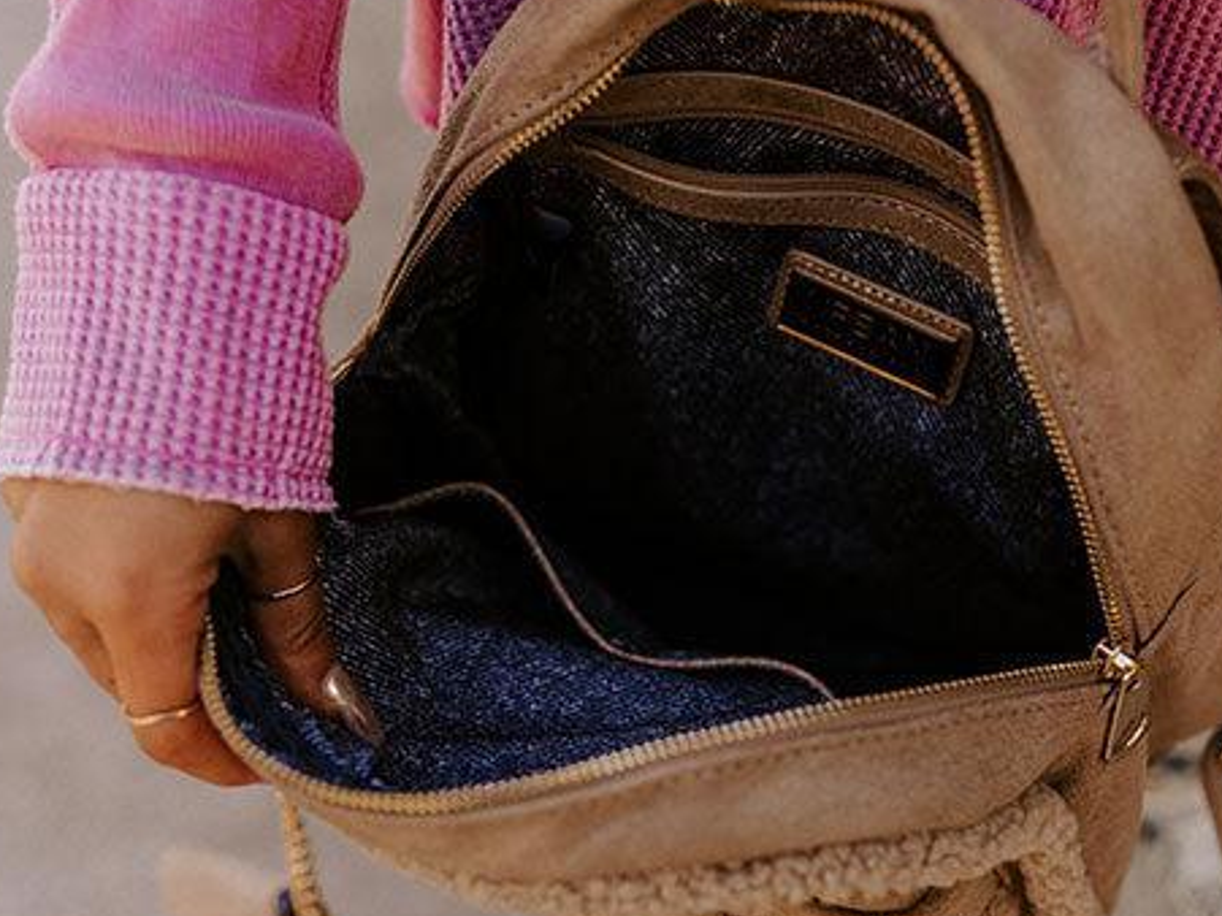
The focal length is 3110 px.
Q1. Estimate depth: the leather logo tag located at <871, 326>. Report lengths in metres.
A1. 0.922

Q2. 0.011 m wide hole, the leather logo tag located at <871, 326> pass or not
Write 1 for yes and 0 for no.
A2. 0

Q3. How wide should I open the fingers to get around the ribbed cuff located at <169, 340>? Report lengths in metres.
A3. 0.099

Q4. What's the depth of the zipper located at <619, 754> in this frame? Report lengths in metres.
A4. 0.845

